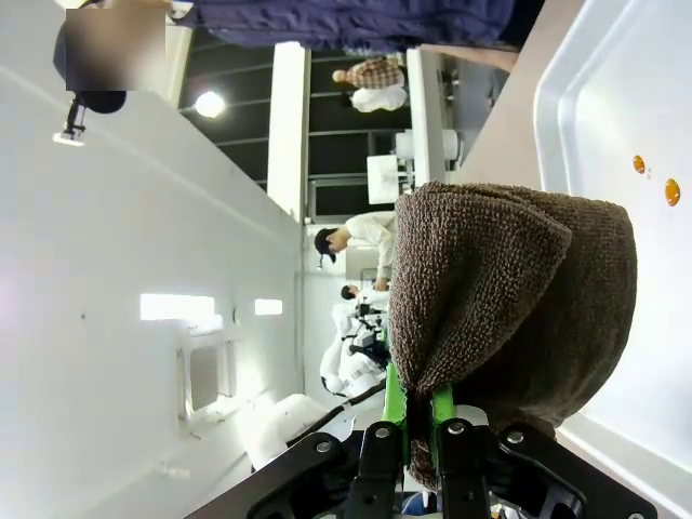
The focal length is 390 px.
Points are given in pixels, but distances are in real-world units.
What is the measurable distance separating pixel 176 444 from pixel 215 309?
1222mm

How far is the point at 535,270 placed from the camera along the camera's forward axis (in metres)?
0.103

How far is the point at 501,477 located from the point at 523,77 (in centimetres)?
51.4

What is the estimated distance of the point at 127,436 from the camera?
1976mm

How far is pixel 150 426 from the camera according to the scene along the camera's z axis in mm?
2235

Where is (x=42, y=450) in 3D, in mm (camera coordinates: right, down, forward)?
(-1383, 832, 1319)

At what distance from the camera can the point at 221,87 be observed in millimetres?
5857

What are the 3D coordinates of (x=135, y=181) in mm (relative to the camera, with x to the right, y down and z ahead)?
(-1275, -562, 2196)

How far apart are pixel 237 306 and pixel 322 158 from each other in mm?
3298

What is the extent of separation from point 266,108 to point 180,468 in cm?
528.4

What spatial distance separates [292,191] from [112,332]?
4132 mm

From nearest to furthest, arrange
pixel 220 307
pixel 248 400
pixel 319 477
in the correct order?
pixel 319 477
pixel 220 307
pixel 248 400

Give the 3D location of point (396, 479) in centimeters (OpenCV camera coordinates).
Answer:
(1.3, 4.8, 8.3)

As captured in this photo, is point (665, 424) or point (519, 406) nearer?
point (519, 406)

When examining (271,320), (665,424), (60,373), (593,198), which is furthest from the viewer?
(271,320)

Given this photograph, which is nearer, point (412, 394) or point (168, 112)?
point (412, 394)

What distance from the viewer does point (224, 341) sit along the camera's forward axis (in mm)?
3423

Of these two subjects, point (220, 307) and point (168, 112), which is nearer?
point (168, 112)

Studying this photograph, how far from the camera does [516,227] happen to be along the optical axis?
101 mm

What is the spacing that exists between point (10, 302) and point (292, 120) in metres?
5.218

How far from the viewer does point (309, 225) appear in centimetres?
608.5

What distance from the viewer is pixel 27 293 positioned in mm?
1373

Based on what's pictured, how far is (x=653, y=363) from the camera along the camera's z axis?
211 millimetres
